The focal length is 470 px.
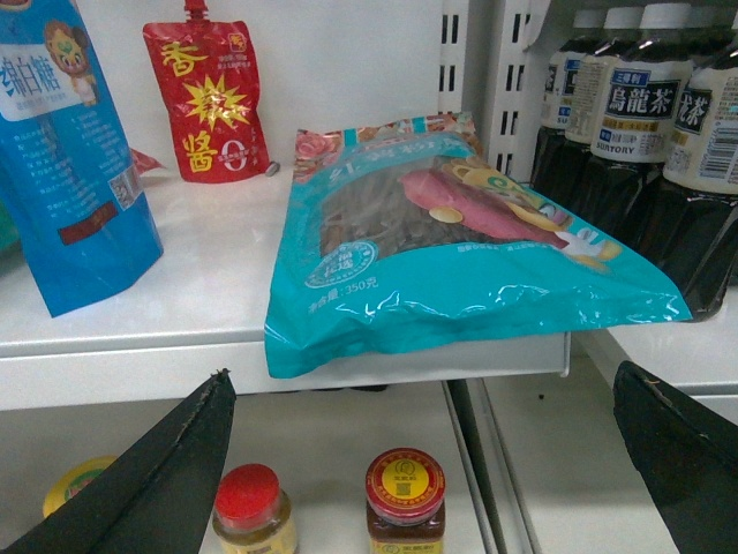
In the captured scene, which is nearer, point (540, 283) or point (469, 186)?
point (540, 283)

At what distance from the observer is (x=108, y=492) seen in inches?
2.60

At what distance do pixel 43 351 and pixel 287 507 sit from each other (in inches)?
9.98

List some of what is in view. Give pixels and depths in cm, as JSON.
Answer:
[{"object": "big teal snack bag", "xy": [450, 254], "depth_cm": 23.9}, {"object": "red sauce pouch", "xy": [206, 98], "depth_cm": 45.4}, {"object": "white shelf", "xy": [206, 301], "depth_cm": 27.7}, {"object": "blue bag", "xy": [70, 162], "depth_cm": 25.7}]

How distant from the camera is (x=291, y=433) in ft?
1.935

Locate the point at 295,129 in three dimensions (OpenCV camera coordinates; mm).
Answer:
(-93, -180, 522)

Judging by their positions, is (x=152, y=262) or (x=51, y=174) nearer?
(x=51, y=174)

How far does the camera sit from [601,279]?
8.90 inches

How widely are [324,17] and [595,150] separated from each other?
0.303 metres

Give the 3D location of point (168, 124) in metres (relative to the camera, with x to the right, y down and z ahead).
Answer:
(-0.228, -0.180, 0.501)

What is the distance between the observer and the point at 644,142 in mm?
356

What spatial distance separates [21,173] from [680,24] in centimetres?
43.1

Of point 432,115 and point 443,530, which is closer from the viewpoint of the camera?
point 443,530

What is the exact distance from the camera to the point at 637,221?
386mm

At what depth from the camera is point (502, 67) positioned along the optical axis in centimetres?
51.4

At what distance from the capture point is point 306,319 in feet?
0.751

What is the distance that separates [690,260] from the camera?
32.4 centimetres

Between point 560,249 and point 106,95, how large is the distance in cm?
30.0
